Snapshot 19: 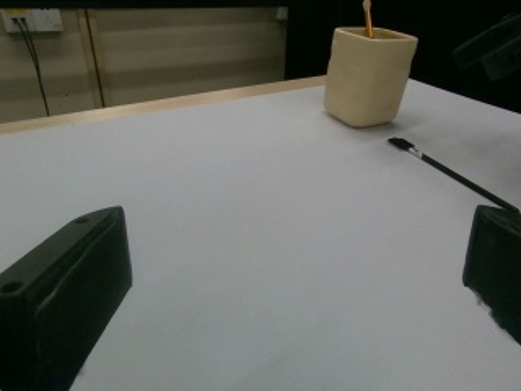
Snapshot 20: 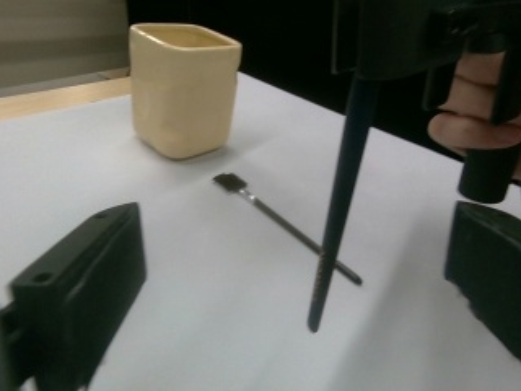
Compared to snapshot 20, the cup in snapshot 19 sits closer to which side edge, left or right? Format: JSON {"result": "right"}
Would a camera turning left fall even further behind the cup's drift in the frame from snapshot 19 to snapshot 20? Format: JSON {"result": "no"}
